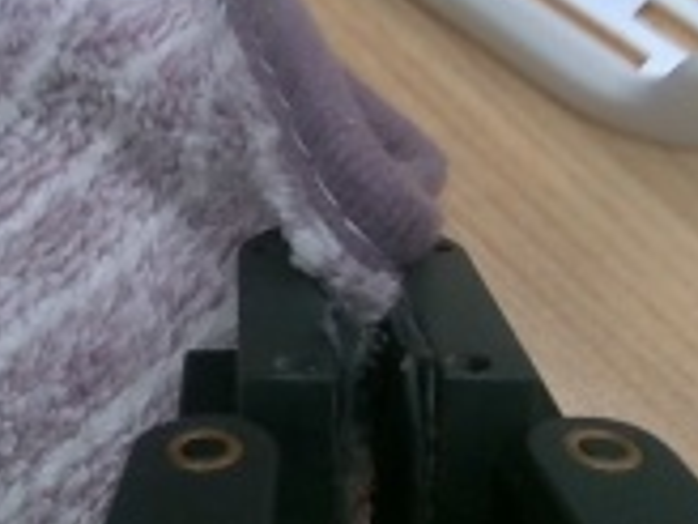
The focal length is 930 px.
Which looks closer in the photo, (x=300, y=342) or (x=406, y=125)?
(x=300, y=342)

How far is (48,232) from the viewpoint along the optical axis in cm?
9.4

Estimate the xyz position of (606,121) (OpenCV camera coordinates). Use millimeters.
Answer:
(35, -20, 132)

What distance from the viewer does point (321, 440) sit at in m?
0.07

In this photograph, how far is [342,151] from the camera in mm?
94

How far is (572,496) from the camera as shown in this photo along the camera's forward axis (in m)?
0.07

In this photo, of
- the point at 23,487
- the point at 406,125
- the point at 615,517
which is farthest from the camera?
the point at 406,125

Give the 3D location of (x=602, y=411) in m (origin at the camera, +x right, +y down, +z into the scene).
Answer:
(0.031, 0.018, 0.117)

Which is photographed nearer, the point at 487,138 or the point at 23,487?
the point at 23,487

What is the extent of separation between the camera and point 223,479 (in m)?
0.07

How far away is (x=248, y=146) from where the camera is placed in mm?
95

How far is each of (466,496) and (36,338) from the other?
4.4cm

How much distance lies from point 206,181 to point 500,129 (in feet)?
0.17

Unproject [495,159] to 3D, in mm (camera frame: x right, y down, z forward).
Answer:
(20, -14, 130)

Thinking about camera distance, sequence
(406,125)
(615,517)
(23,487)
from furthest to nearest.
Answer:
(406,125) → (23,487) → (615,517)

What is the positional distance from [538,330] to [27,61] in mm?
70

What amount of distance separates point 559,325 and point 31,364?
0.07m

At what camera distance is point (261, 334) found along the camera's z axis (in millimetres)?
79

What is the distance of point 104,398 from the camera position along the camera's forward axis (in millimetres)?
88

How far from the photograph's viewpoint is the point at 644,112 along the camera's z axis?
12.8cm

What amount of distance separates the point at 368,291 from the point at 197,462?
0.03 m

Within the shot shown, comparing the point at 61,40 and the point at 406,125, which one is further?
the point at 406,125

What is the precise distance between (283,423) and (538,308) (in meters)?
0.06
